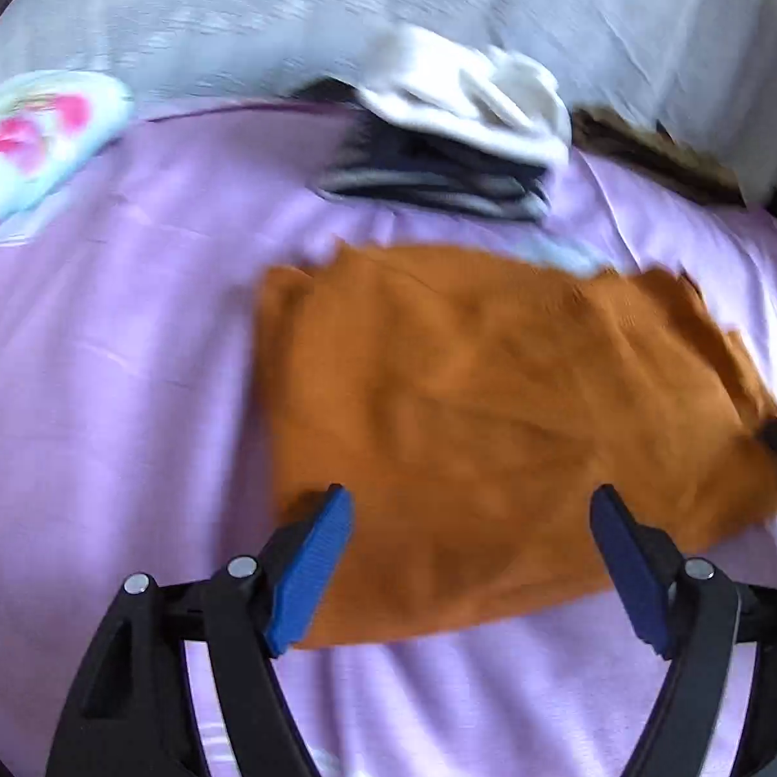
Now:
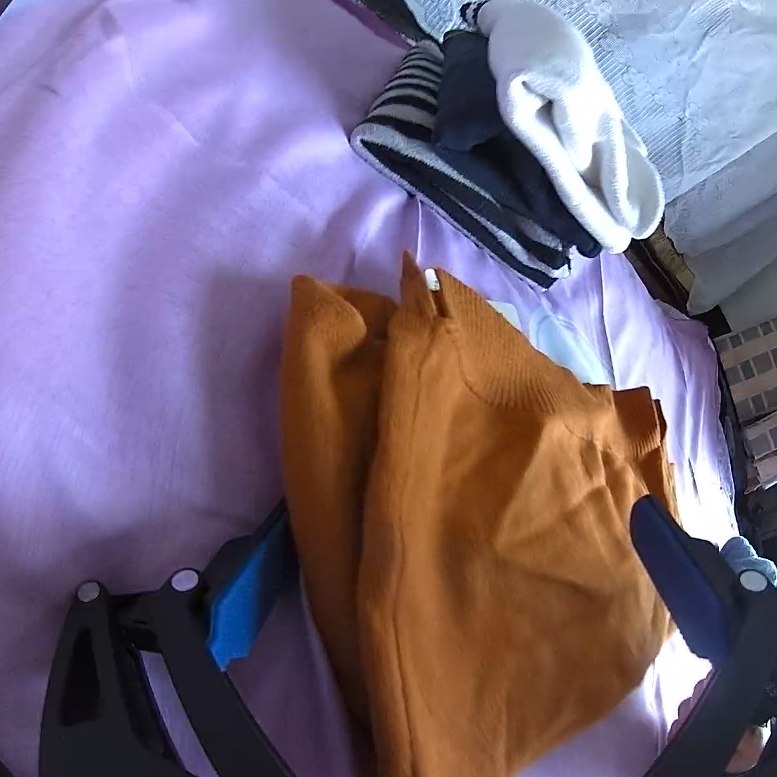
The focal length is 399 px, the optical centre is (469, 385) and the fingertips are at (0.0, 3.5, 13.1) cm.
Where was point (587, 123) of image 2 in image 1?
[449, 85]
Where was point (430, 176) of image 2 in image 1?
[388, 187]
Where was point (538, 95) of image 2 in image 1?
[392, 92]
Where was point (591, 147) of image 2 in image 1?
[467, 98]
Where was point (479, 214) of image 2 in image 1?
[442, 192]
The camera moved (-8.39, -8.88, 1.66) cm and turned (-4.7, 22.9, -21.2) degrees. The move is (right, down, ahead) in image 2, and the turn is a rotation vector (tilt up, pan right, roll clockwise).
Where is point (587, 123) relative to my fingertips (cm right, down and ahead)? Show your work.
Same point in image 1: (449, 85)
Lens distortion: large, but it mostly cancels out here
Corrected for the turn = (449, 85) rotated by (4.7, -22.9, 21.2) degrees = (410, -1)
Shift in x = 410 − 587 = -177 px
Pixels from centre = 410 − 469 = -59 px
Depth = (focal length × move right − pixels from centre × move ahead) ÷ shift = (399 × (-8.39) − (-59) × 1.66) ÷ (-177) = (-3347.61 − (-97.94)) ÷ (-177) = -3249.67 ÷ (-177) = 18.4 cm
Right of the camera ≈ 6.8 cm
Down from the camera ≈ -15.0 cm
From the fingertips = (right, down, depth) − fingertips = (6.8, -15.0, 18.4) − (0.0, 3.5, 13.1) = (6.8, -18.5, 5.3) cm
Would closing now pinch that exact spot? no
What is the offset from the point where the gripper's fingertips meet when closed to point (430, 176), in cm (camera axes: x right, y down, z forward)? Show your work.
Same point in image 1: (388, 187)
Lens distortion: large, but it mostly cancels out here
Corrected for the turn = (388, 187) rotated by (4.7, -22.9, 21.2) degrees = (299, 61)
Shift in x = 299 − 430 = -131 px
Pixels from centre = 299 − 469 = -170 px
Depth = (focal length × move right − pixels from centre × move ahead) ÷ shift = (399 × (-8.39) − (-170) × 1.66) ÷ (-131) = (-3347.61 − (-282.2)) ÷ (-131) = -3065.41 ÷ (-131) = 23.4 cm
Right of the camera ≈ -2.6 cm
Down from the camera ≈ -13.6 cm
From the fingertips = (right, down, depth) − fingertips = (-2.6, -13.6, 23.4) − (0.0, 3.5, 13.1) = (-2.6, -17.1, 10.3) cm
Would closing now pinch that exact spot? no
